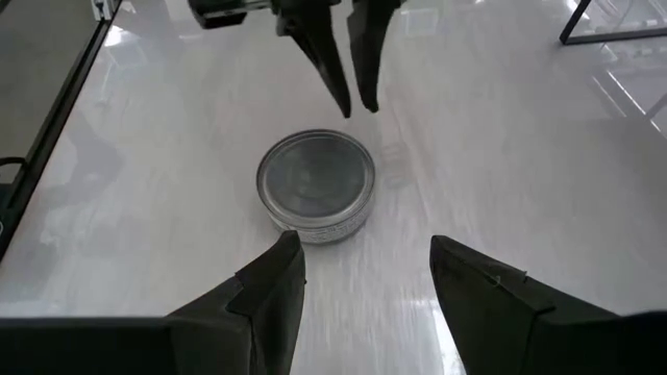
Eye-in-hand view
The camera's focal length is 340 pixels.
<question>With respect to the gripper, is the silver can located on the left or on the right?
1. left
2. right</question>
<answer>1.</answer>
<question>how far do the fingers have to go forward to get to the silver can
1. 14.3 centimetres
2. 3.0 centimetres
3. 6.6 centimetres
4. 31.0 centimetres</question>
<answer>1.</answer>
